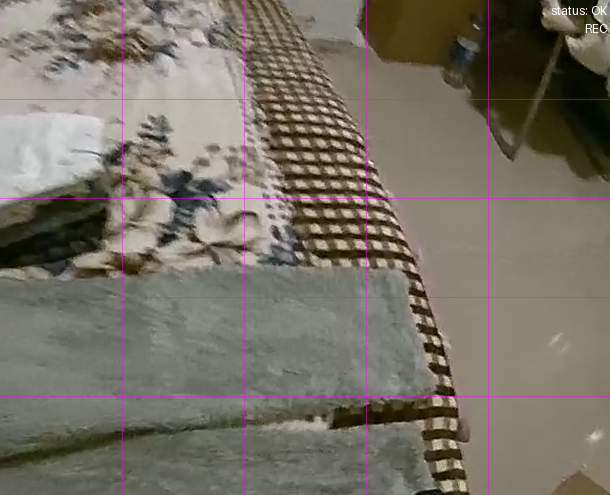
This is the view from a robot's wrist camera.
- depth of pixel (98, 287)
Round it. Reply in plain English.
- 64 centimetres, roughly.
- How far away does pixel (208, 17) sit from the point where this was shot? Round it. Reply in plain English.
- That's 111 centimetres.
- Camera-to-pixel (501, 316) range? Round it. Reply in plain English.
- 149 centimetres or so.
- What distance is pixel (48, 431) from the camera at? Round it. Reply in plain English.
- About 52 centimetres from the camera.
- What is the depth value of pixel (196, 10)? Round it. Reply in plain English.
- Depth: 112 centimetres.
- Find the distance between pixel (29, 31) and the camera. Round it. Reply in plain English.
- I'd estimate 98 centimetres.
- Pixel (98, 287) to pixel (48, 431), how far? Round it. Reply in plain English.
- Around 19 centimetres.
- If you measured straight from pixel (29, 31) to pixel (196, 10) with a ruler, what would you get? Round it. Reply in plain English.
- The distance is about 34 centimetres.
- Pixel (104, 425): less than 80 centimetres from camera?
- Yes
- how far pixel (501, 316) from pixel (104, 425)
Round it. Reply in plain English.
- ~120 centimetres
